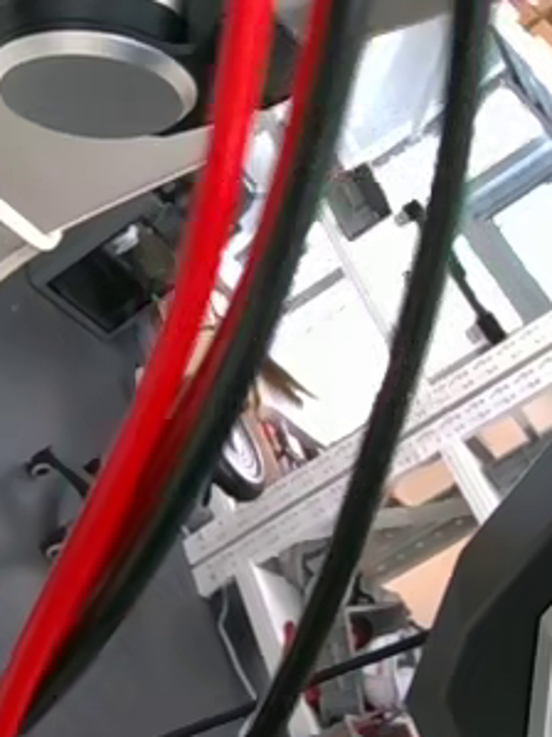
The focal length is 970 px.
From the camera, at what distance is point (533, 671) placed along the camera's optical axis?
178mm

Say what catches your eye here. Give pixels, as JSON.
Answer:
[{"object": "wires", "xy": [220, 173]}]

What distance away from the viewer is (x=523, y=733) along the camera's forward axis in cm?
17.4

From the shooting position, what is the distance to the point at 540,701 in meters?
0.171

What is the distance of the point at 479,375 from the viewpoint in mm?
2622

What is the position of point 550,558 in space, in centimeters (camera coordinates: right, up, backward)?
(5.2, -3.6, -18.7)

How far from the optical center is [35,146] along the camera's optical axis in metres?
1.305

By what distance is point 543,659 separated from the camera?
0.575ft

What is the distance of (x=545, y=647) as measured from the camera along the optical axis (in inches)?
6.91

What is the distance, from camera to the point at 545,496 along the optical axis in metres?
0.202
